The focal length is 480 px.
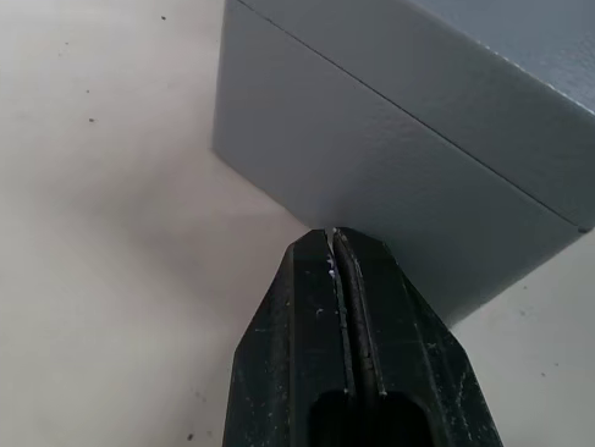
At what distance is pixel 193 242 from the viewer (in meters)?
0.100

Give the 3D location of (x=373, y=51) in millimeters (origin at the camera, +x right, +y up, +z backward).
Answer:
(11, 25, -69)

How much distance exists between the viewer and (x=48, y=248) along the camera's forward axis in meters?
0.092

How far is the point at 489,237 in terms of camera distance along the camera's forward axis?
0.250ft

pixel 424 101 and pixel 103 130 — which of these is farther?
pixel 103 130

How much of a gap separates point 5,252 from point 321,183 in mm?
62

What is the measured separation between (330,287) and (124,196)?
0.171 ft

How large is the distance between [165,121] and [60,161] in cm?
2.6

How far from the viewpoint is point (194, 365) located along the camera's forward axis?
0.285 ft

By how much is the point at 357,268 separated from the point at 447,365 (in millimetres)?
22

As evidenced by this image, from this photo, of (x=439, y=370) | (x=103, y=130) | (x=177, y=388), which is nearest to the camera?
(x=439, y=370)

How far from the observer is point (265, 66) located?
8.2 cm

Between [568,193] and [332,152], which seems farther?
[332,152]

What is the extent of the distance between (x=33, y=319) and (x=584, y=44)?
9.8cm

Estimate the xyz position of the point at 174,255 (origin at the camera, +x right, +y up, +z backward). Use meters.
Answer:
(-0.025, -0.006, -0.097)

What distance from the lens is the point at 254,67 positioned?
8.4cm

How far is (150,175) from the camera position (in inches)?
4.19

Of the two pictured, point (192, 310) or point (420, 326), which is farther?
point (192, 310)

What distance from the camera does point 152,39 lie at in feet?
0.429

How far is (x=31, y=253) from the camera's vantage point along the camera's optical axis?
0.091m

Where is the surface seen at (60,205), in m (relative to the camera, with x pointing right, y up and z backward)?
(-0.049, 0.004, -0.097)

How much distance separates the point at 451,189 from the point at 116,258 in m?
0.064

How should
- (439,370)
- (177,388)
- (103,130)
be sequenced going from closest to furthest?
1. (439,370)
2. (177,388)
3. (103,130)
